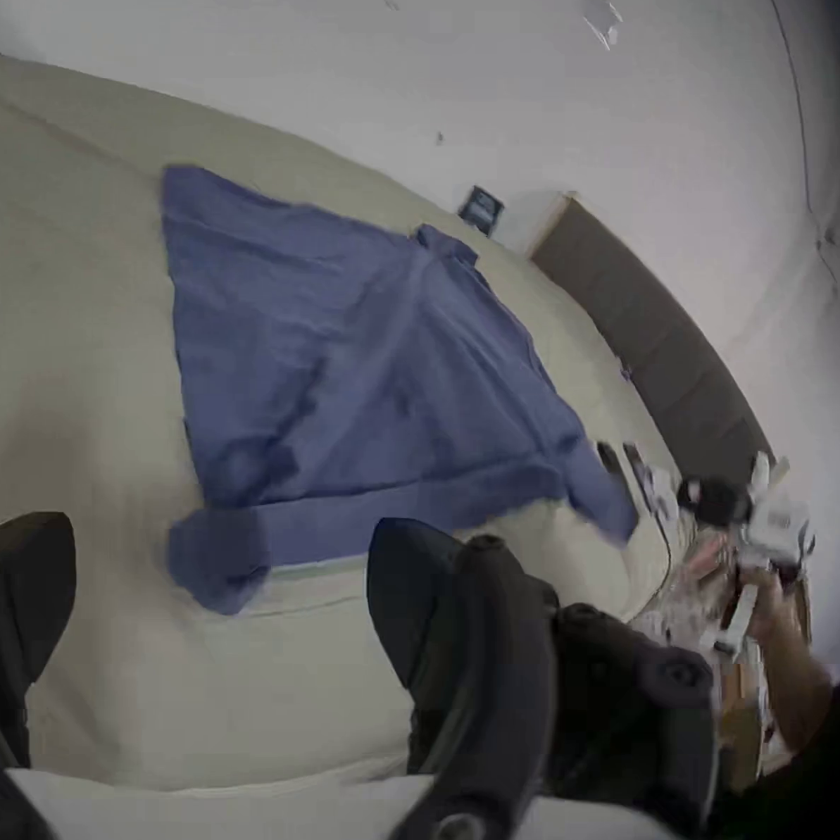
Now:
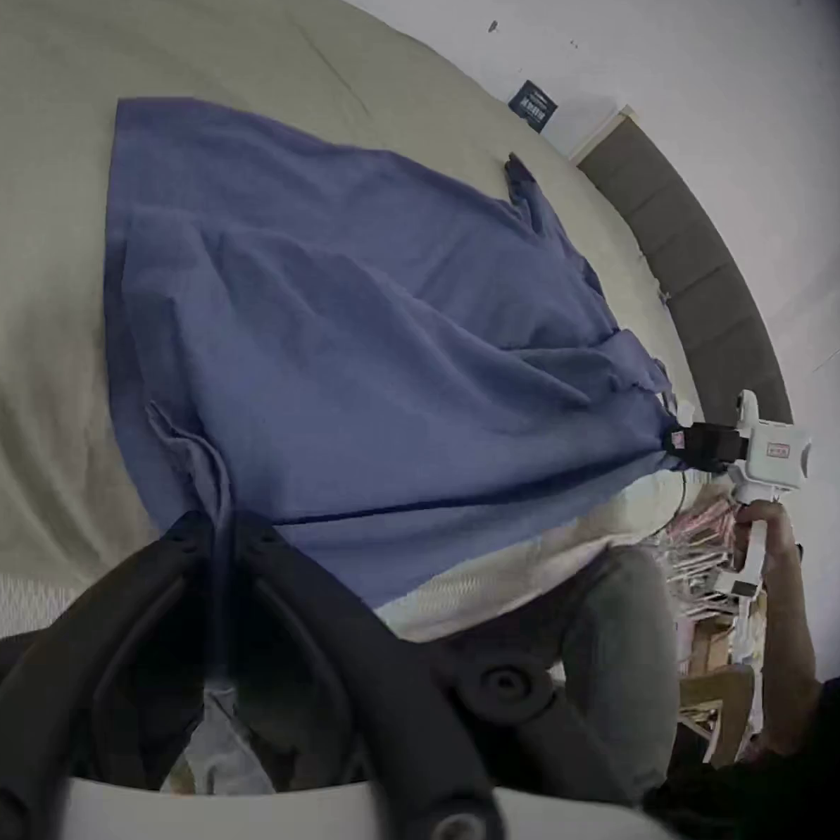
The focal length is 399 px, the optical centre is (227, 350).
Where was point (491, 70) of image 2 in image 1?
[440, 183]
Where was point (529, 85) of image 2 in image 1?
[477, 190]
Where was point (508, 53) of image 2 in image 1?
[455, 164]
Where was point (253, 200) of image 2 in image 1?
[244, 455]
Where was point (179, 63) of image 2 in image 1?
[161, 282]
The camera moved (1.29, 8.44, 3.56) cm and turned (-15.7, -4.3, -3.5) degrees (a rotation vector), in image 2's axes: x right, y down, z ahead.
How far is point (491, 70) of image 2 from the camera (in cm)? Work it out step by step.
Same point in image 1: (440, 183)
Lens distortion: too large to triangulate
Depth ≈ 84.2 cm
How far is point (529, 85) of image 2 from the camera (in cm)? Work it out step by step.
Same point in image 1: (477, 190)
Lens distortion: too large to triangulate
Depth ≈ 84.4 cm
